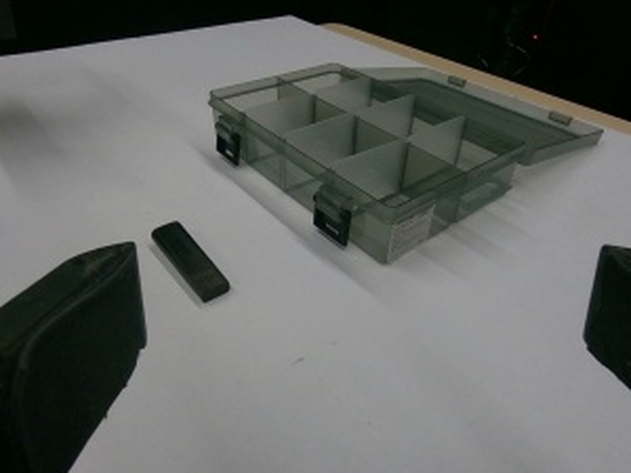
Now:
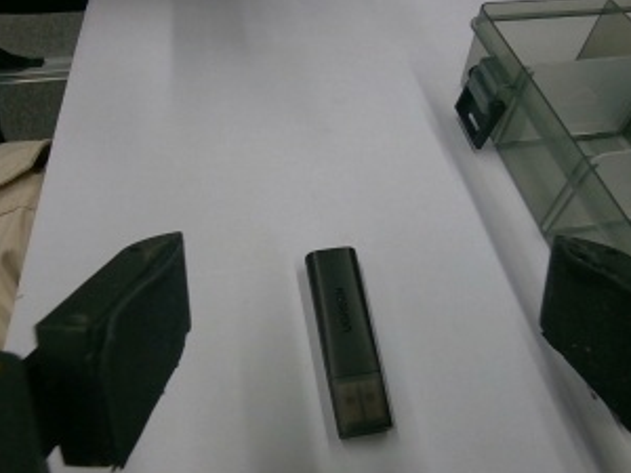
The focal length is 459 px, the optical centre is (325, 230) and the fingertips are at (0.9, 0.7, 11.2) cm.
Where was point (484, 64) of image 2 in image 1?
[221, 119]
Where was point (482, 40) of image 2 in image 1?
[217, 109]
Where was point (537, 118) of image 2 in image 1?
[262, 137]
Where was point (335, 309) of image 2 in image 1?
[177, 247]
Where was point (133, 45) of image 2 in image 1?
out of view
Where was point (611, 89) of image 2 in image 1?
[291, 112]
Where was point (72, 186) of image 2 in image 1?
out of view
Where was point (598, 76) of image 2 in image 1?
[281, 108]
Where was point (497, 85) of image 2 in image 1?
[230, 125]
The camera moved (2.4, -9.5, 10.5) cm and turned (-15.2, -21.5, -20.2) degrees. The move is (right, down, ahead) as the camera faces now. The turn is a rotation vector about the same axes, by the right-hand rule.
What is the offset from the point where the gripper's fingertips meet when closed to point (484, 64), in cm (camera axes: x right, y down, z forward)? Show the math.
Match in image 1: (221, 119)
Lens distortion: small
With the camera's turn undone = (221, 119) rotated by (15.2, 21.5, 20.2) degrees = (465, -23)
Parallax in y = -23 − 64 = -87 px
Pixels from centre = -23 − 230 = -253 px
Depth = (focal length × move down − pixels from centre × move ahead) / parallax = (459 × (-9.5) − (-253) × 10.5) / (-87) = (-4360.5 − (-2656.5)) / (-87) = -1704 / (-87) = 19.6 cm
Right of the camera = (x − centre x) × depth / focal length = (484 − 325) × 19.6 / 459 = 6.8 cm
Down from the camera = (y − centre y) × depth / focal length = (64 − 230) × 19.6 / 459 = -7.1 cm
Offset = (right, down, depth) − fingertips = (6.8, -7.1, 19.6) − (0.9, 0.7, 11.2) = (5.9, -7.8, 8.4) cm
Would the fingertips close on that exact spot? no
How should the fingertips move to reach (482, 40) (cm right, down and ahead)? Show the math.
Match in image 1: (217, 109)
Lens distortion: small
With the camera's turn undone = (217, 109) rotated by (15.2, 21.5, 20.2) degrees = (465, -36)
Parallax in y = -36 − 40 = -76 px
Pixels from centre = -36 − 230 = -266 px
Depth = (focal length × move down − pixels from centre × move ahead) / parallax = (459 × (-9.5) − (-266) × 10.5) / (-76) = (-4360.5 − (-2793)) / (-76) = -1567.5 / (-76) = 20.6 cm
Right of the camera = (x − centre x) × depth / focal length = (482 − 325) × 20.6 / 459 = 7.0 cm
Down from the camera = (y − centre y) × depth / focal length = (40 − 230) × 20.6 / 459 = -8.5 cm
Offset = (right, down, depth) − fingertips = (7.0, -8.5, 20.6) − (0.9, 0.7, 11.2) = (6.1, -9.2, 9.4) cm
Would the fingertips close on that exact spot? no
